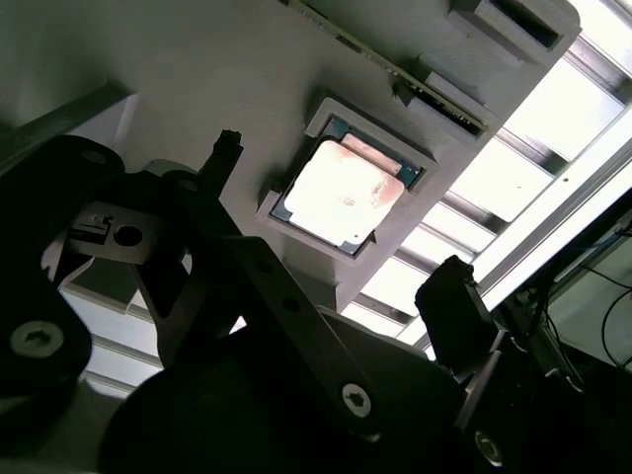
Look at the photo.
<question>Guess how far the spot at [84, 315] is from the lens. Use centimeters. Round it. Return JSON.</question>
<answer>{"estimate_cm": 25}</answer>
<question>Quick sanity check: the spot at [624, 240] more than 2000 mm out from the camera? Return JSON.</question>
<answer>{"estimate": false}</answer>
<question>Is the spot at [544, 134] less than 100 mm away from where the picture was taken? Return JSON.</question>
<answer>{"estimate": false}</answer>
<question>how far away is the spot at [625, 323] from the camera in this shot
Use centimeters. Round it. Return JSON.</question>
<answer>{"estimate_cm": 121}</answer>
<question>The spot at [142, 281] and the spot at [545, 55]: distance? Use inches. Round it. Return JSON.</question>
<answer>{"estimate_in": 6}</answer>
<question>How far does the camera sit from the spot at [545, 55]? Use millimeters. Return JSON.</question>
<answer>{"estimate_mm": 132}</answer>
